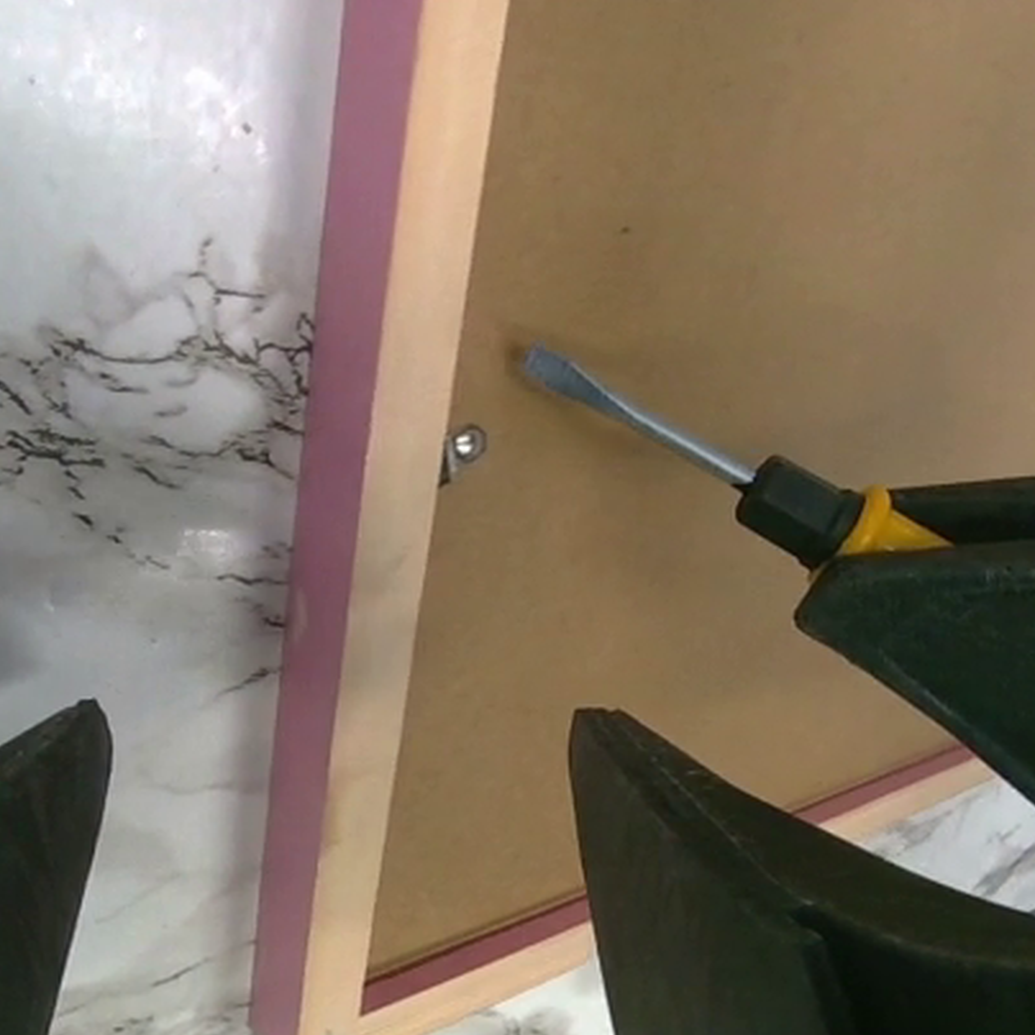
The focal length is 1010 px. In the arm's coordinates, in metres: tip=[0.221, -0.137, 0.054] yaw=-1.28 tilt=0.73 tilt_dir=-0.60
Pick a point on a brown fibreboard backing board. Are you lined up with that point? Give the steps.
Brown fibreboard backing board: at (874, 231)
Spot straight below the gripper: (222, 635)
Error right in the picture ≈ 0.159 m
Error up in the picture ≈ 0.062 m
Picture right, in the arm's axes = (cos(yaw), sin(yaw)) = (cos(-1.28), sin(-1.28)) = (0.287, -0.958)
Picture up, in the arm's axes = (-sin(yaw), cos(yaw)) = (0.958, 0.287)
Move = error right × picture right + error up × picture up = 0.159 × (0.287, -0.958) + 0.062 × (0.958, 0.287) = (0.105, -0.135) m
Goal = tip + move = (0.221, -0.137) + (0.105, -0.135) = (0.326, -0.272) m
Length of the move = √(0.105² + (-0.135)²) = 0.171 m
Lined up (within 0.02 m)? 0.171 ≥ 0.02, so no
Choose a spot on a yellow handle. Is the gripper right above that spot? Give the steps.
Yellow handle: at (885, 531)
Spot straight below the gripper: (222, 635)
Error right in the picture ≈ 0.081 m
Error up in the picture ≈ 0.025 m
Picture right, in the arm's axes = (cos(yaw), sin(yaw)) = (cos(-1.28), sin(-1.28)) = (0.287, -0.958)
Picture up, in the arm's axes = (-sin(yaw), cos(yaw)) = (0.958, 0.287)
Move = error right × picture right + error up × picture up = 0.081 × (0.287, -0.958) + 0.025 × (0.958, 0.287) = (0.047, -0.070) m
Goal = tip + move = (0.221, -0.137) + (0.047, -0.070) = (0.268, -0.207) m
Length of the move = √(0.047² + (-0.070)²) = 0.084 m
Lined up (within 0.02 m)? 0.084 ≥ 0.02, so no
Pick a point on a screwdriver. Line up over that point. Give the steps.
Screwdriver: at (795, 508)
Spot straight below the gripper: (222, 635)
Error right in the picture ≈ 0.073 m
Error up in the picture ≈ 0.026 m
Picture right, in the arm's axes = (cos(yaw), sin(yaw)) = (cos(-1.28), sin(-1.28)) = (0.287, -0.958)
Picture up, in the arm's axes = (-sin(yaw), cos(yaw)) = (0.958, 0.287)
Move = error right × picture right + error up × picture up = 0.073 × (0.287, -0.958) + 0.026 × (0.958, 0.287) = (0.046, -0.062) m
Goal = tip + move = (0.221, -0.137) + (0.046, -0.062) = (0.267, -0.199) m
Length of the move = √(0.046² + (-0.062)²) = 0.077 m
Lined up already (within 0.02 m)? 0.077 ≥ 0.02, so no
